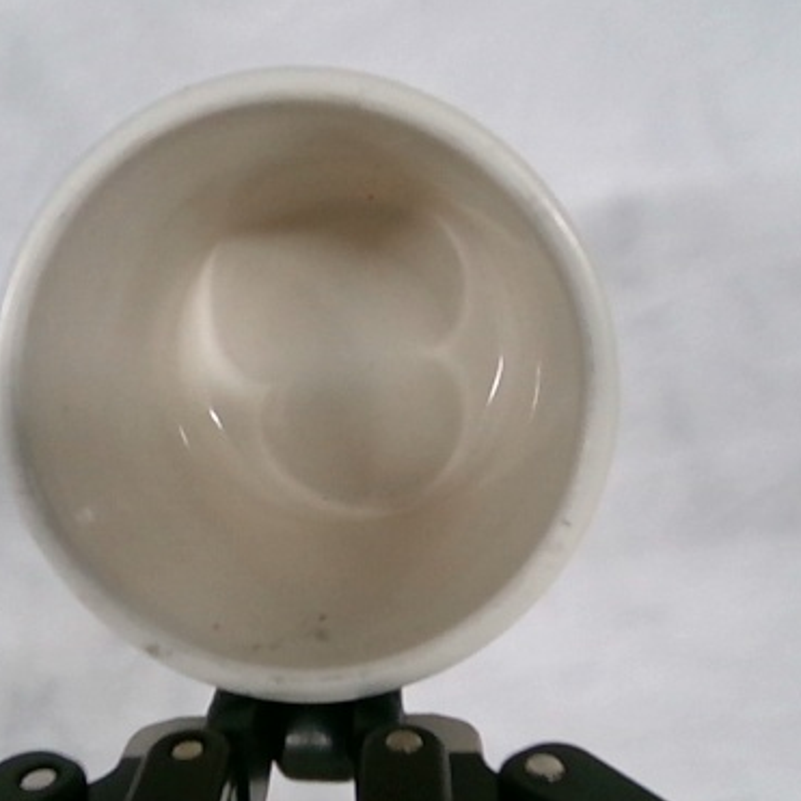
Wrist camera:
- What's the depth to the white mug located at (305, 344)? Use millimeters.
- 195 mm.
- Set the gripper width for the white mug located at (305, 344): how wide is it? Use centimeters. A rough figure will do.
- 9 cm.
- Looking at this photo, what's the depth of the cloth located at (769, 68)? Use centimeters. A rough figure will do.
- 29 cm.
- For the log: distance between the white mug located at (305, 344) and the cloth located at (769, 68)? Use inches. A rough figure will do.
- 8 in.
